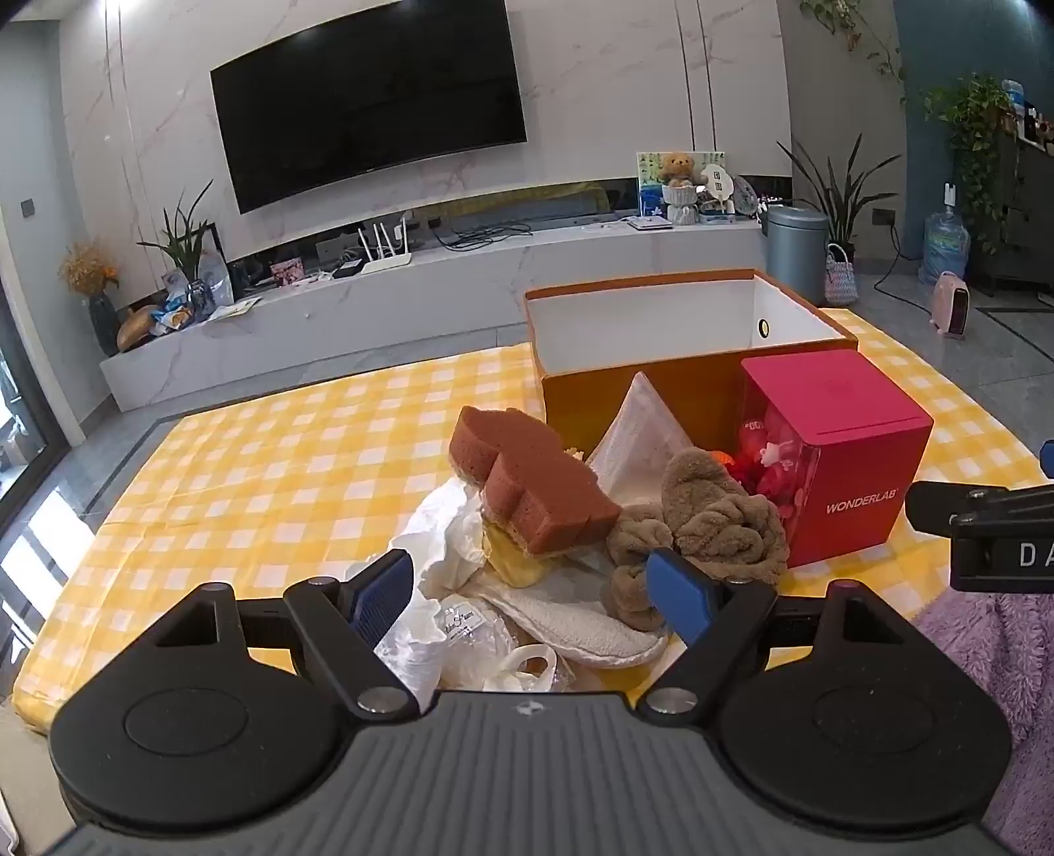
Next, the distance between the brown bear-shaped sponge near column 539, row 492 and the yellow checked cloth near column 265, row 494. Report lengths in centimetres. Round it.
36 cm

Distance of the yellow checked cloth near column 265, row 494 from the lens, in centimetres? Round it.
48 cm

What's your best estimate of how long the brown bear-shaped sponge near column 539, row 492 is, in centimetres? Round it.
12 cm

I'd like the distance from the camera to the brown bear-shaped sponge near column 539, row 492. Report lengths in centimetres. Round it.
28 cm

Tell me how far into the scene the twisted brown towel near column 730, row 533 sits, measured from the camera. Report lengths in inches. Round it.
11 in

